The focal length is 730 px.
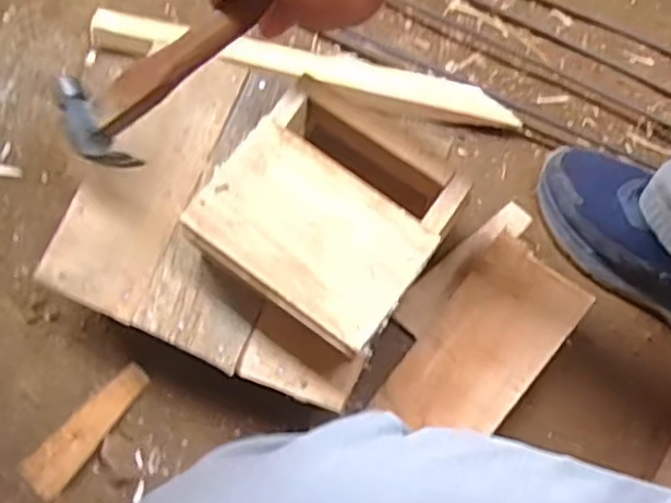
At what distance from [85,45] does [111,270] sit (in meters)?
0.29

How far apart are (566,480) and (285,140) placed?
0.34m

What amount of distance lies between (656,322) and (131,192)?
0.46 m

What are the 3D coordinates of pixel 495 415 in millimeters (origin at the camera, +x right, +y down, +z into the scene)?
(128, 131, 576)

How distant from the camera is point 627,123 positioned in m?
0.74

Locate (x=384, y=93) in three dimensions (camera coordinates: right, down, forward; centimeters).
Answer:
(4.9, -15.6, 71.8)

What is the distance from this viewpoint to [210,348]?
22.18 inches

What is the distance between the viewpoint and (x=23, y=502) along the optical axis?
67.5 centimetres

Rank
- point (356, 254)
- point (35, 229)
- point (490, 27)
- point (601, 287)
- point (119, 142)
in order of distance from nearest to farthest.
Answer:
point (356, 254) < point (119, 142) < point (601, 287) < point (35, 229) < point (490, 27)

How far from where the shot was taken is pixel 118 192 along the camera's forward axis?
589 millimetres

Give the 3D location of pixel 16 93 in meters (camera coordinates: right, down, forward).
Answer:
(-0.315, -0.157, 0.738)

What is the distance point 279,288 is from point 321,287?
2.8cm

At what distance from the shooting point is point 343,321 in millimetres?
486

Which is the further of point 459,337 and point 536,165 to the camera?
point 536,165

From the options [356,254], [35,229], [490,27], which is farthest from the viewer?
[490,27]

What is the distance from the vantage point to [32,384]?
692mm

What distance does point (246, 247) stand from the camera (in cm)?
50.0

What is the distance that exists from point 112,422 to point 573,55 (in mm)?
597

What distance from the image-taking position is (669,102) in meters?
0.74

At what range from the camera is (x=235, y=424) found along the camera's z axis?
2.154 ft

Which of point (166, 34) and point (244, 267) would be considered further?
point (166, 34)

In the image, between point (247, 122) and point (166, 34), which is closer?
point (247, 122)

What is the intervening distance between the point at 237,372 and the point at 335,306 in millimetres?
118
